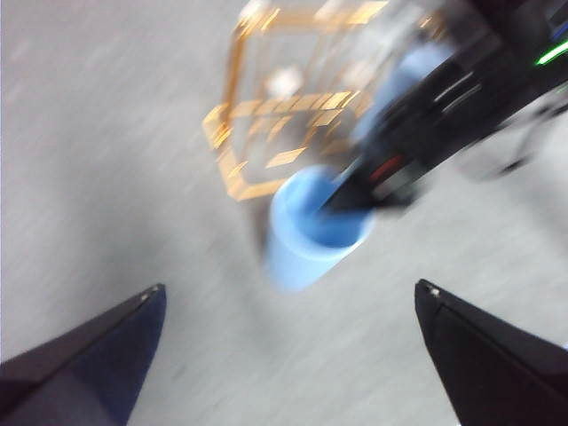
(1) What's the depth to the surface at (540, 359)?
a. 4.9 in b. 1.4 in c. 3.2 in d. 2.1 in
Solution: c.
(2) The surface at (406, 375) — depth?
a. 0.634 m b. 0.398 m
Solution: b.
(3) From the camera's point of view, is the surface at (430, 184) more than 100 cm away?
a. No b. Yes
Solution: a.
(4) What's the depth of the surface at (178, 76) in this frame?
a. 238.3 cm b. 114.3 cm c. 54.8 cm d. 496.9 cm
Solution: c.
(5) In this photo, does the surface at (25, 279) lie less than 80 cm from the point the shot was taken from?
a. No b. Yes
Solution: b.
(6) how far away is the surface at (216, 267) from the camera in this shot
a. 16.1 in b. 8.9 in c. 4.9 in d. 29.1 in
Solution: a.
